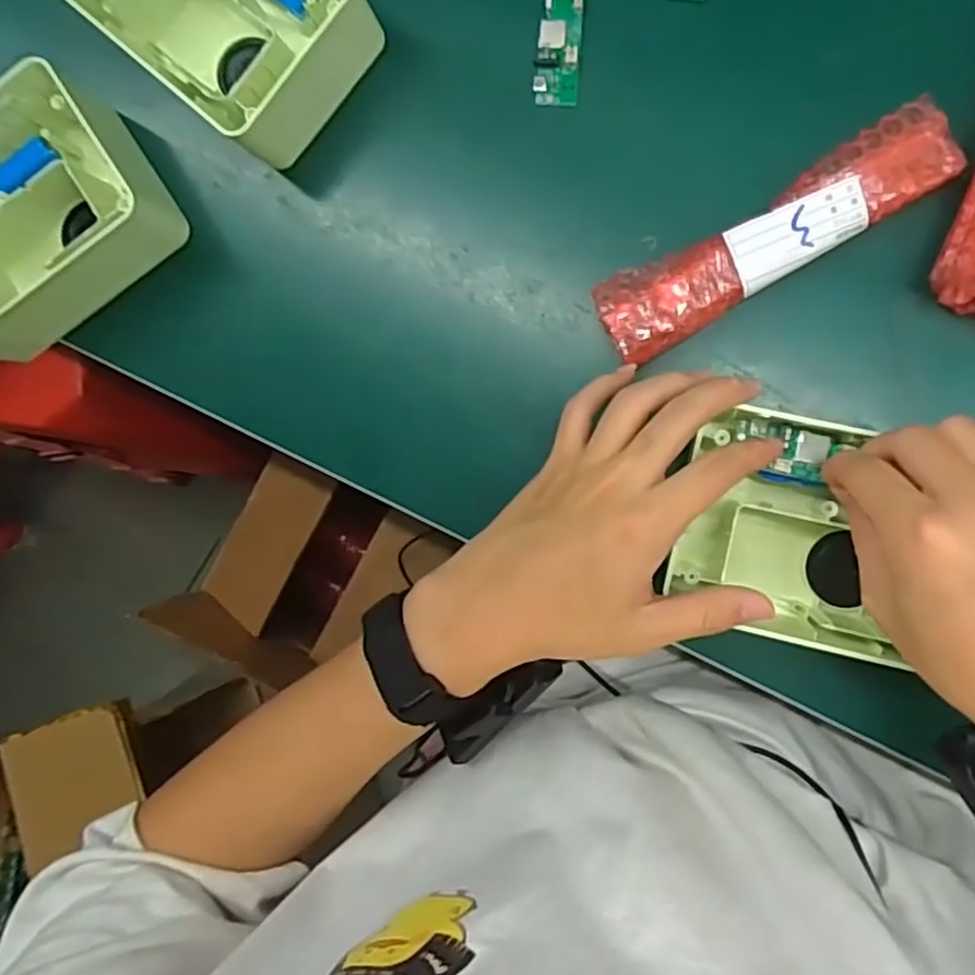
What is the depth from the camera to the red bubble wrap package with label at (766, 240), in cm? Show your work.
Edges: (607, 332), (950, 129)
Actual size parallel to the image plane ~ 20.7 cm
Size in the image = sqrt((950 - 607)**2 + (332 - 129)**2) = 399 px
Focal length ~ 690 px
Distance = focal length * actual size / size in the image = 690 * 20.7 / 399 = 35.8 cm
